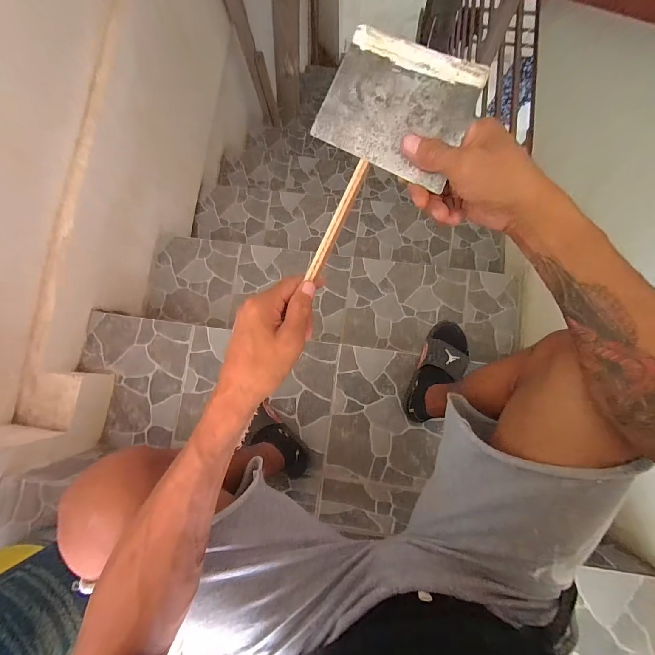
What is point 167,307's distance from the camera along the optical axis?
40.19 inches

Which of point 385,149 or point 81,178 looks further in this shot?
point 81,178

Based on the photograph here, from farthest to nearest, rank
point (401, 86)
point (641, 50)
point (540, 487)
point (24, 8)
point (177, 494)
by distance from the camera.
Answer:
point (24, 8)
point (641, 50)
point (540, 487)
point (401, 86)
point (177, 494)

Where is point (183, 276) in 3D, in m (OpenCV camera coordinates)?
(-0.491, -0.175, 1.018)

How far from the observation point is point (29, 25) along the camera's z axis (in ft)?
2.079

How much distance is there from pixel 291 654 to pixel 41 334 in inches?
30.88

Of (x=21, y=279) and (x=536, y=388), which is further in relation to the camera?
(x=21, y=279)

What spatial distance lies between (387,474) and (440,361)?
0.310m

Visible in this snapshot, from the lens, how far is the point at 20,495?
53.0cm

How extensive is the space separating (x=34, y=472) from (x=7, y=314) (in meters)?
0.353

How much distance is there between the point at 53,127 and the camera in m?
0.706

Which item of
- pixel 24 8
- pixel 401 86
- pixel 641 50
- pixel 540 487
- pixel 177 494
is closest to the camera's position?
pixel 177 494

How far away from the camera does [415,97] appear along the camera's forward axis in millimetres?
258

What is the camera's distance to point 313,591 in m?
0.359

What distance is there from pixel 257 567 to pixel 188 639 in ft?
0.915

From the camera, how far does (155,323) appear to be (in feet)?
2.552

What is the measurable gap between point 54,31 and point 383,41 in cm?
89.5

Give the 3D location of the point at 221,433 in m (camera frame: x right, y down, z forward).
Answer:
(-0.085, 0.085, 0.239)

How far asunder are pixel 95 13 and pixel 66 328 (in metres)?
0.775

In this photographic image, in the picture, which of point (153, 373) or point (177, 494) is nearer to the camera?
point (177, 494)

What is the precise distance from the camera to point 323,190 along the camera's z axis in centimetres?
146.4

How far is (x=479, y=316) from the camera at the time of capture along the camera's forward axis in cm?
96.2

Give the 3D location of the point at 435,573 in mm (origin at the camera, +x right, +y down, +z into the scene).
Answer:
(127, 291, 352)
